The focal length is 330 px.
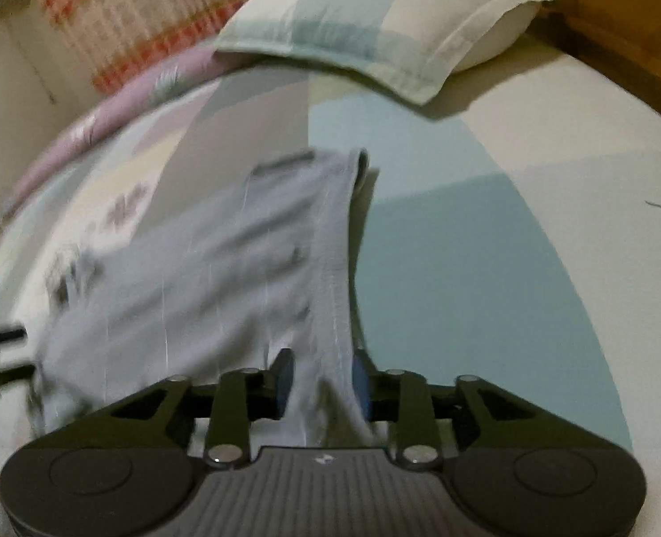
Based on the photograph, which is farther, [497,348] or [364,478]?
[497,348]

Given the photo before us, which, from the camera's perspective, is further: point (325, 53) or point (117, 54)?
point (117, 54)

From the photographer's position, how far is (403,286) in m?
0.20

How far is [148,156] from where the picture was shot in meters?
0.52

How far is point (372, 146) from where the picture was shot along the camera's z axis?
1.020 feet

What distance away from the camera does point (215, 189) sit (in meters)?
0.35

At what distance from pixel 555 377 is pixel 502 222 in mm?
115

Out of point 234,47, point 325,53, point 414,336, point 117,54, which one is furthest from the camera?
point 117,54

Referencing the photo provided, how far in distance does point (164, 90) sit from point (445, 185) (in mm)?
867

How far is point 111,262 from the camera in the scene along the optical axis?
300 millimetres

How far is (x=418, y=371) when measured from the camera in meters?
0.17

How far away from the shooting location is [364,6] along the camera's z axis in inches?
13.66

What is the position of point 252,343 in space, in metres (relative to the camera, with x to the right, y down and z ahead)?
(-0.047, 0.044, 0.190)

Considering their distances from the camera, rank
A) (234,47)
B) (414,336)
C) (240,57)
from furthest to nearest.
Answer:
(240,57)
(234,47)
(414,336)

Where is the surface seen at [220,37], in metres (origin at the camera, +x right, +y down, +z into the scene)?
(-0.272, -0.585, 0.649)

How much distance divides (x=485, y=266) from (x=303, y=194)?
0.15m

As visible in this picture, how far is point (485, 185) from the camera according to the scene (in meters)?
0.24

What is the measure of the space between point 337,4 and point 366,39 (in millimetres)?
109

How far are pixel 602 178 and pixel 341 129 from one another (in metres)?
0.27

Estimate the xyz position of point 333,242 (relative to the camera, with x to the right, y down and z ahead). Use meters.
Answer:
(0.002, -0.019, 0.232)

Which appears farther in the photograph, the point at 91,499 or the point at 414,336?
the point at 414,336

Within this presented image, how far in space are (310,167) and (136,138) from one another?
0.62 m

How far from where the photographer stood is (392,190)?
263 mm
